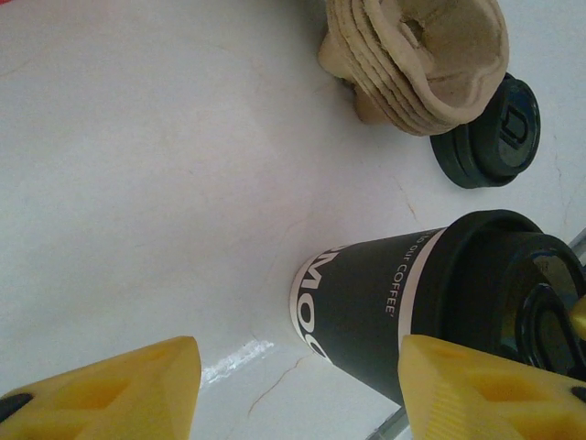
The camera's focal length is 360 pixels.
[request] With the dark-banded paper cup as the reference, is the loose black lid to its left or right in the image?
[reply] right
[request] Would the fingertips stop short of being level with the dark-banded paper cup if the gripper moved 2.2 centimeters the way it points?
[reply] yes
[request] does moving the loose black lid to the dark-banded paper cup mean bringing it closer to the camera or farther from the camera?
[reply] closer
